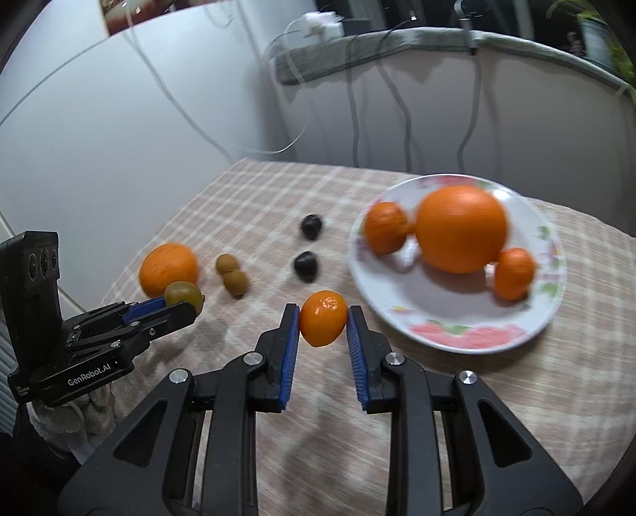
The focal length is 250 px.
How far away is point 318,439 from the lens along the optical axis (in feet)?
0.397

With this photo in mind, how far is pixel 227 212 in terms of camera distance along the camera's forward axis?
0.343 metres

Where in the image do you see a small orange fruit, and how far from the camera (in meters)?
[323,322], 0.112 meters

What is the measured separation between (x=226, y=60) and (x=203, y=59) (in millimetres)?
59

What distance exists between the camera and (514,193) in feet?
0.568

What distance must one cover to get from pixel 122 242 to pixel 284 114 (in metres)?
0.469

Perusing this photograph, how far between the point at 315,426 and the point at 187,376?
10.4cm

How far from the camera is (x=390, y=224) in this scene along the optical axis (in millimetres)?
163

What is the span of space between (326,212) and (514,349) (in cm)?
23.2

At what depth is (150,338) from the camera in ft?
0.409

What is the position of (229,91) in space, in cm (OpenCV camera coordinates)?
(-19.6, -34.4, 41.6)

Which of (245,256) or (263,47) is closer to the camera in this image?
(245,256)

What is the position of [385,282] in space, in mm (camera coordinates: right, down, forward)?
(46, 22, 168)

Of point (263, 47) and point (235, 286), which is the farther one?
point (263, 47)

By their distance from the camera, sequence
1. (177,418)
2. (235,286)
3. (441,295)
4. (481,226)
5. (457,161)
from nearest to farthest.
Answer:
1. (177,418)
2. (481,226)
3. (441,295)
4. (235,286)
5. (457,161)

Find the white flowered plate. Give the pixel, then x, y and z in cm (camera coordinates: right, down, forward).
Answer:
[469, 337], at (8.7, 5.1, 11.8)

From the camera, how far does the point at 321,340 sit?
0.374ft

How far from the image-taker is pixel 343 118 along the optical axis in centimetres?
47.3

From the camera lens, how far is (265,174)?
394 millimetres
